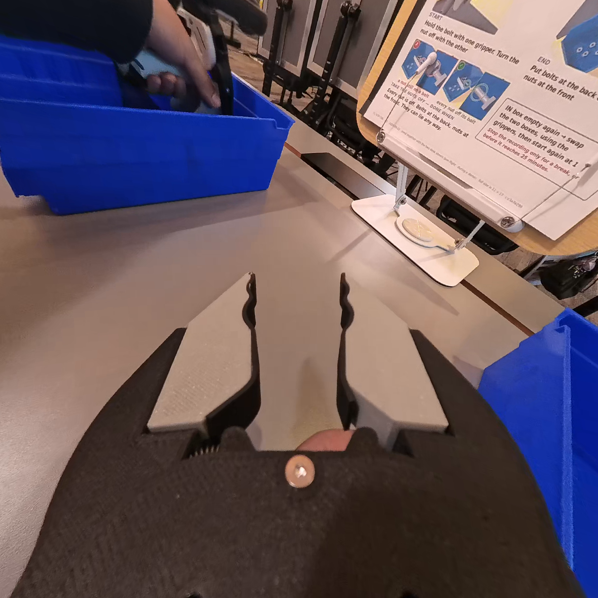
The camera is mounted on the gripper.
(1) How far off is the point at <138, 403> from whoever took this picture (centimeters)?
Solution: Approximately 6.6 cm.
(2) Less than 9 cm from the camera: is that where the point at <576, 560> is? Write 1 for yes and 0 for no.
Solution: 0
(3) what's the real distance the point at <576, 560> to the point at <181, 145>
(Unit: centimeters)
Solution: Close to 49.7 cm.
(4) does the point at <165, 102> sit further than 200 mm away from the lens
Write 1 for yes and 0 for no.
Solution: 1
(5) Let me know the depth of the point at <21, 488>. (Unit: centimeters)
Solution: I'd say 13.3 cm.
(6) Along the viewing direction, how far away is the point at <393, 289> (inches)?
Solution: Around 13.4 in.
